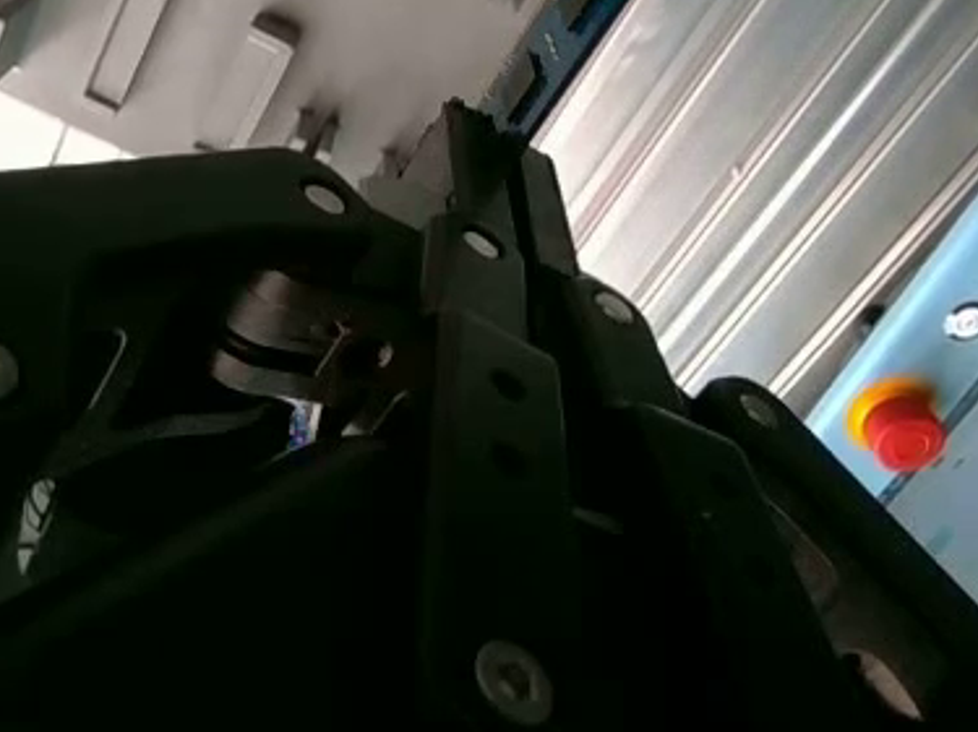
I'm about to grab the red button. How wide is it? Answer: around 2.7 cm
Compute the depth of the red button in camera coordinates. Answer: around 39.8 cm
